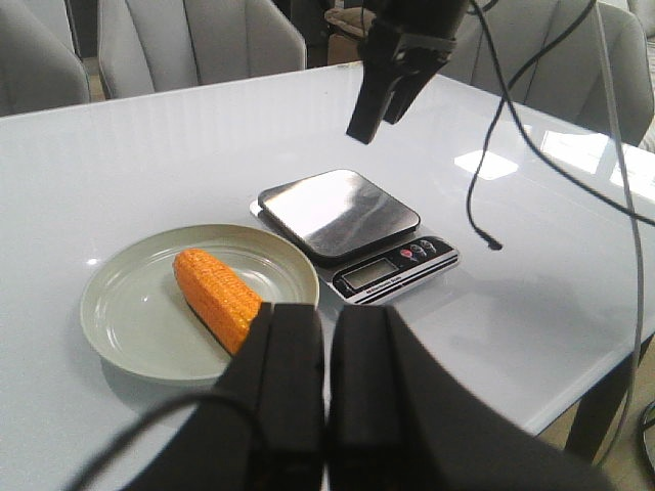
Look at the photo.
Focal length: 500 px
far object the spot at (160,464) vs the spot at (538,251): spot at (538,251)
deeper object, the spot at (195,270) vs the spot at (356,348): spot at (195,270)
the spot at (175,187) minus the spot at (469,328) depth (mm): 184
